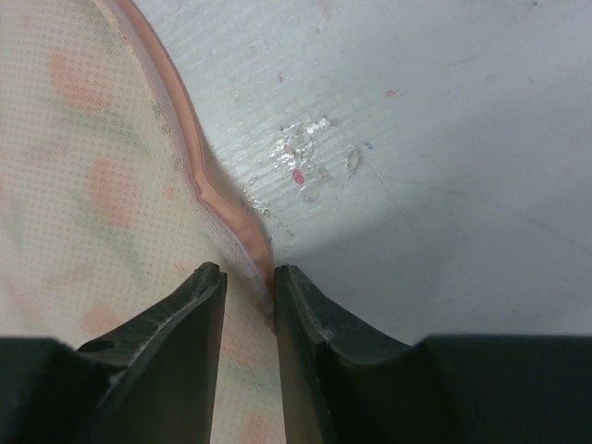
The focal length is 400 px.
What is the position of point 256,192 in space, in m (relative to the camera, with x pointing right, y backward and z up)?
(-0.015, -0.151, 0.011)

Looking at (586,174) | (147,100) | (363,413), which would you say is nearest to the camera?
(363,413)

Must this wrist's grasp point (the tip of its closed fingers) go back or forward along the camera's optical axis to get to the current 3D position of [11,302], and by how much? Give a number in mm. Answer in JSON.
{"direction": "forward", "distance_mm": 25}

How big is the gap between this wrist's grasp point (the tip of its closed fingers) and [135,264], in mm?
49

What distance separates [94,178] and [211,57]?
68 mm

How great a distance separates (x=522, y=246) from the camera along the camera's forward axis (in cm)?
13.5

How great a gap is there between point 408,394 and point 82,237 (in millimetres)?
160

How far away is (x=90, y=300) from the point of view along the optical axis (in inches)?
6.47

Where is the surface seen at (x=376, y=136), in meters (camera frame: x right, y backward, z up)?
(0.027, -0.139, 0.029)

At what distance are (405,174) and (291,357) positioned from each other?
0.241 ft

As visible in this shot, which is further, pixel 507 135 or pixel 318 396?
pixel 507 135

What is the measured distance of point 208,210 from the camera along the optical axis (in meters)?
0.149

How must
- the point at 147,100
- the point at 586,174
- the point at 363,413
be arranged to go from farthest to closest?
the point at 147,100 → the point at 586,174 → the point at 363,413

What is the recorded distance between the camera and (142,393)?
0.047 metres

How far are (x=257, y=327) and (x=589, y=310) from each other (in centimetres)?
10.8

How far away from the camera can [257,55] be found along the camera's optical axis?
0.471 ft

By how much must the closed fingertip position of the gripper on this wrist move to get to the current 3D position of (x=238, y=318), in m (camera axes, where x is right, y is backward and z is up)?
(-0.004, -0.004, -0.019)

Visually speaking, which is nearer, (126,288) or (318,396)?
(318,396)

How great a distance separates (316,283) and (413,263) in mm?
35

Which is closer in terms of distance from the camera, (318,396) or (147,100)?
(318,396)

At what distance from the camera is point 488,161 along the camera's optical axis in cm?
13.4

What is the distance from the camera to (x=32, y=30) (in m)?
0.155

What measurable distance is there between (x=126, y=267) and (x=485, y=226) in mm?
134

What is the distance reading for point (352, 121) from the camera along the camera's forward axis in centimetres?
14.0

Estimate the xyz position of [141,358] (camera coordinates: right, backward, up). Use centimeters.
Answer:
(-2.5, -6.2, -2.2)

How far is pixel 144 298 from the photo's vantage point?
6.29 inches

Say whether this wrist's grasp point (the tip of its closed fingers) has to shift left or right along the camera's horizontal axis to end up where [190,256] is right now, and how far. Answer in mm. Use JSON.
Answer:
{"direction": "left", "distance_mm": 23}
